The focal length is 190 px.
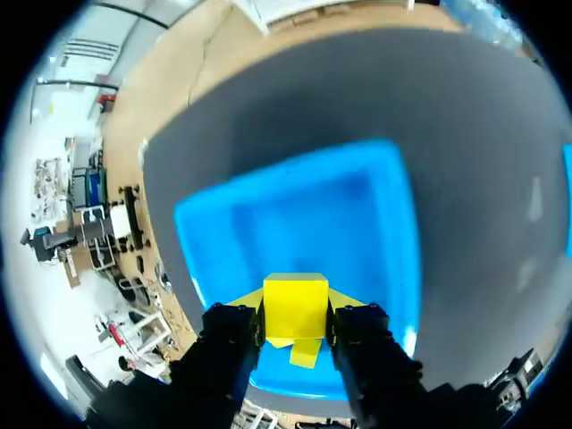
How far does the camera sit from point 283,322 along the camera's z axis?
9.0 cm

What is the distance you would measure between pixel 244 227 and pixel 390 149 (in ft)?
0.52

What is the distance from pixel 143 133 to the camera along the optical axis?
1.16m

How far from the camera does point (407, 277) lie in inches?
3.83

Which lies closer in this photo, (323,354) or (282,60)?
(282,60)

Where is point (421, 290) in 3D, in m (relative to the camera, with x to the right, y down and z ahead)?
(0.129, 0.074, 0.151)

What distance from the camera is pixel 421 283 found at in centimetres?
15.0

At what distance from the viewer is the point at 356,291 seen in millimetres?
173

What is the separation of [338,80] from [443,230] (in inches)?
6.84

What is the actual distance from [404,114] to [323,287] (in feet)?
0.53

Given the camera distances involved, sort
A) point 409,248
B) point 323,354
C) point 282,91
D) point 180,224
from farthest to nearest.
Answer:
point 323,354 > point 282,91 > point 180,224 > point 409,248

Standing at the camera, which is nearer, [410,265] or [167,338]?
[410,265]

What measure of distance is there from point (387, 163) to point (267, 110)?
137 millimetres

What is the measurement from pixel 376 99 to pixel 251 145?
0.13 meters

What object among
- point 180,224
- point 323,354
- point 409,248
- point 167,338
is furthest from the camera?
point 167,338

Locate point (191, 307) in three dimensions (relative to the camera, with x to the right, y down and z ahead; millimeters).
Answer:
(-179, 153, 265)

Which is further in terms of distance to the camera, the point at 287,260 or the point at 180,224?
the point at 287,260

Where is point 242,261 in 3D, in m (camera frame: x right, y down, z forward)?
(-0.058, 0.048, 0.202)

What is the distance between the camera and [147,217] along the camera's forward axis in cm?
142.9

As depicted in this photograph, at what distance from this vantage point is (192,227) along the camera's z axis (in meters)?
0.15

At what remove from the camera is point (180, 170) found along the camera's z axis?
0.22 metres

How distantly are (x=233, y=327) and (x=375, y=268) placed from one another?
0.14 meters

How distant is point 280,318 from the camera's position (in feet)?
0.30
